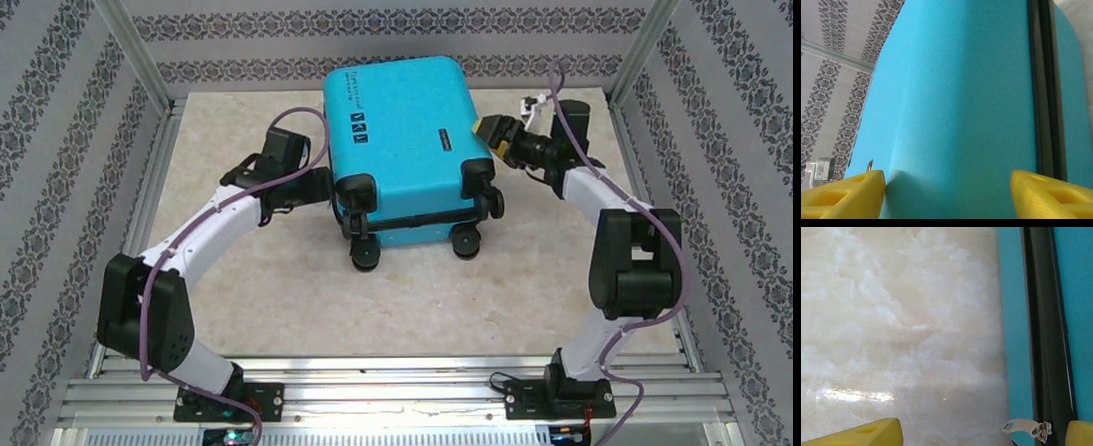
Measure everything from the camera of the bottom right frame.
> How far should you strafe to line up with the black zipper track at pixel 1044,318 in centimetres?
3.2 centimetres right
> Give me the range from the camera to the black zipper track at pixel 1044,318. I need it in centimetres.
12.7 centimetres
